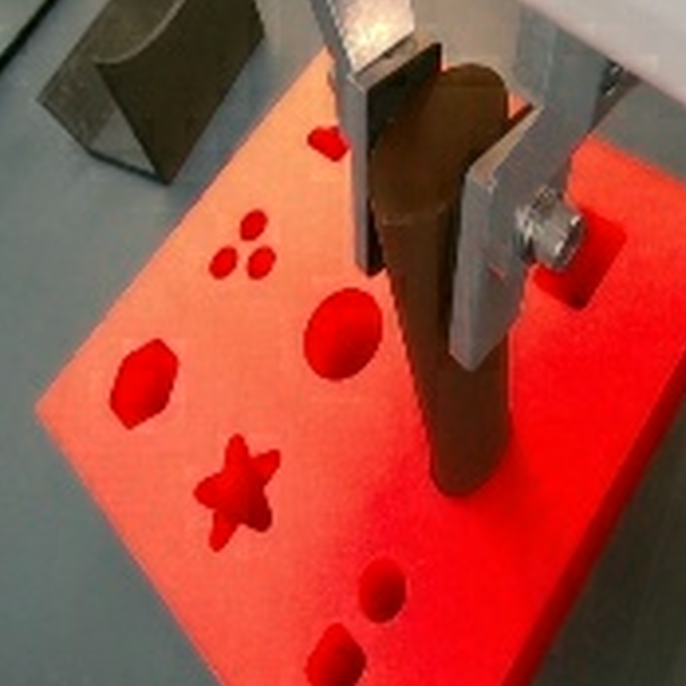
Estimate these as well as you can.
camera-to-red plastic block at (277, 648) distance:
218 millimetres.
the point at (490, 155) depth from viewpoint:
112 millimetres.
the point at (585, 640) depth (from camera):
232 millimetres.
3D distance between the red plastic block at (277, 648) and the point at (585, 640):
120 millimetres.
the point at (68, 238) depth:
436 millimetres.
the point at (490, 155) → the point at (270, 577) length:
160 millimetres.
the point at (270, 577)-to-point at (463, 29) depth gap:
176 millimetres.
